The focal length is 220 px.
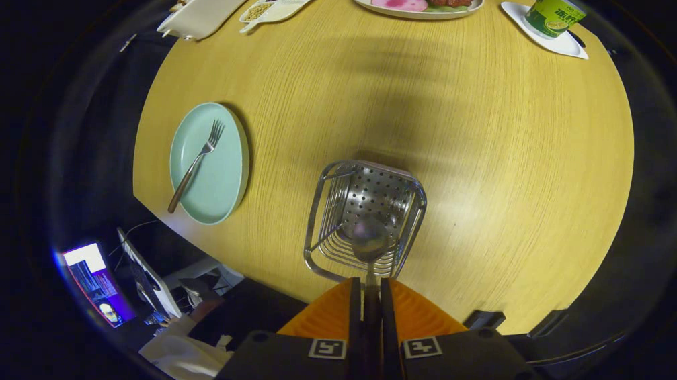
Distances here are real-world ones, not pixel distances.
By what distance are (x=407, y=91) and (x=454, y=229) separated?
193mm

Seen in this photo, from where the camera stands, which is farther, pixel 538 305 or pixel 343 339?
pixel 538 305

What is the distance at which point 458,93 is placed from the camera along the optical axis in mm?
206

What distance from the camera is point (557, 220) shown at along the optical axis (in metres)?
0.177

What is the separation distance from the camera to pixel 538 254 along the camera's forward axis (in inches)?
7.40

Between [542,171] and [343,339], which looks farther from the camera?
[542,171]

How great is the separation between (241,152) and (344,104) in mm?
151

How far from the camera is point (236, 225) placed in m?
0.322

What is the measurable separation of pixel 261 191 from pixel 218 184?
0.093 m

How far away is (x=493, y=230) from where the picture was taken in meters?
0.208

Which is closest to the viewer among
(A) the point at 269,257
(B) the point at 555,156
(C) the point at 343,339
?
(C) the point at 343,339

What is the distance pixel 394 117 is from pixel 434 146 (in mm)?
59

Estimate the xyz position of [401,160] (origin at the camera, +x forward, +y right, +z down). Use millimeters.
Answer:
(233, 69, -38)

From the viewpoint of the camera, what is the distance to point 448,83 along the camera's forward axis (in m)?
0.208

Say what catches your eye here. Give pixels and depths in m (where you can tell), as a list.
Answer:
- fork (196,164): 0.331 m
- desk (472,133): 0.207 m
- pale green plate (224,181): 0.314 m
- wire cutlery holder (366,217)

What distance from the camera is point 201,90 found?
0.320 meters

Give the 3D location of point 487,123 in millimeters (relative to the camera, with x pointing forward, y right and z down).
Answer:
(200, 168, -91)

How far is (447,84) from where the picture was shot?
0.208 metres
